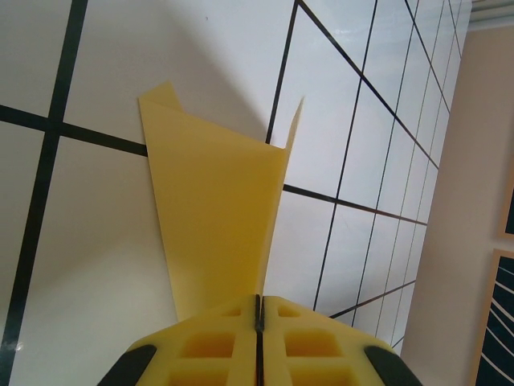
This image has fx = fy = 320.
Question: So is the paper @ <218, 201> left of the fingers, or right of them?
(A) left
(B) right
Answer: A

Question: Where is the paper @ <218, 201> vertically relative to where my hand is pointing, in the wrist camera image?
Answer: up 5 mm

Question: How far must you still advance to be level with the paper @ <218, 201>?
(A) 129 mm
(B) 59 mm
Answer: B

